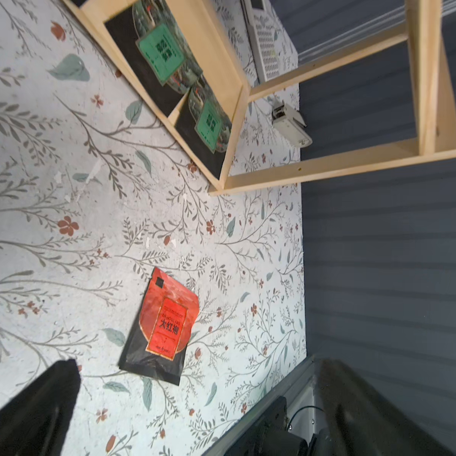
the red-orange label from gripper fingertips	17.3 cm
